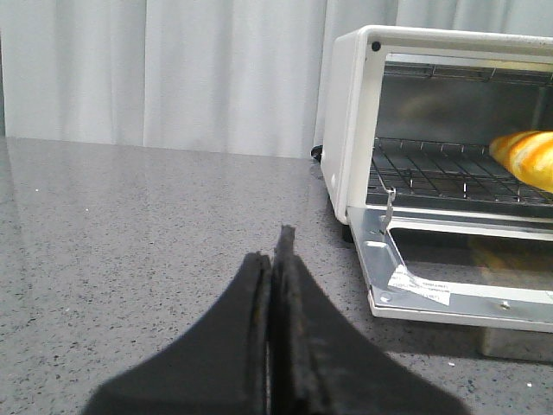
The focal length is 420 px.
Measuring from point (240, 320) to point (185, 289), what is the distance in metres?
0.26

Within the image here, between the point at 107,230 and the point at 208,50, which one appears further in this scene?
the point at 208,50

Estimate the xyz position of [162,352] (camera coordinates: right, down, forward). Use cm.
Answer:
(-1.8, 2.6, 6.9)

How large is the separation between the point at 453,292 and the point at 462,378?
5.0cm

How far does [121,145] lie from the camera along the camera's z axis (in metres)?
0.79

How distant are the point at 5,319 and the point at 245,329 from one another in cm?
26.9

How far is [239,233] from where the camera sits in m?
0.43

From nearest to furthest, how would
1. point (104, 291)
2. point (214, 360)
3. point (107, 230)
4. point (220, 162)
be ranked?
point (214, 360)
point (104, 291)
point (107, 230)
point (220, 162)

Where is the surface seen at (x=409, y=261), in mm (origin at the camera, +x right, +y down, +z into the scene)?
(122, 68, 393)

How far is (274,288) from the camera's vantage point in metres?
0.11

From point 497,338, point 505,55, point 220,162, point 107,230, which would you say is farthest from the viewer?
point 220,162

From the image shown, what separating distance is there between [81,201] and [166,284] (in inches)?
8.92

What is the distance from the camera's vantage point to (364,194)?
15.86 inches

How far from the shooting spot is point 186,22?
71.0cm

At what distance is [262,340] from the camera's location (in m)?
0.08

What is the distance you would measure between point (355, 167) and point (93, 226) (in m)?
0.27

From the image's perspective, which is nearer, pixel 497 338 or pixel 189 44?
pixel 497 338

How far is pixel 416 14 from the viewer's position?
2.250ft

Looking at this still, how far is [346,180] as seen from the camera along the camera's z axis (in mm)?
394

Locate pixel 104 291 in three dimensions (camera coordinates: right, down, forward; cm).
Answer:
(-12.8, 7.7, 31.6)

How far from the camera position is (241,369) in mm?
63

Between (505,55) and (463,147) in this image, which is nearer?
(505,55)

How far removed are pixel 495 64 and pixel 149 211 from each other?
0.38 metres
